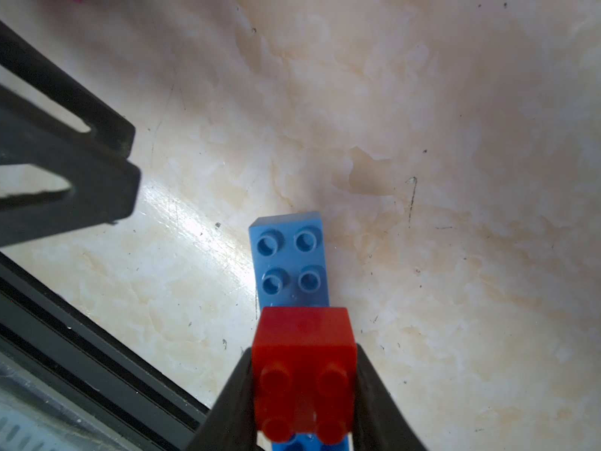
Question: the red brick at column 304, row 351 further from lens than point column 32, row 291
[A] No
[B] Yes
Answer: A

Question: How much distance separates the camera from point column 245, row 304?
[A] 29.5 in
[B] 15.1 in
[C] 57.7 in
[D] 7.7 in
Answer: D

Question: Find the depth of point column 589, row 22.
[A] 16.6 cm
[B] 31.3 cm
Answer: A

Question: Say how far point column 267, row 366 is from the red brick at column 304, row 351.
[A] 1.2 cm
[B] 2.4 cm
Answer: A

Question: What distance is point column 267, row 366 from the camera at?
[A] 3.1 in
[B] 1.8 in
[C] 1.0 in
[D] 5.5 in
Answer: A

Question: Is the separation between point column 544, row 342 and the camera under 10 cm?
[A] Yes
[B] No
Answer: B

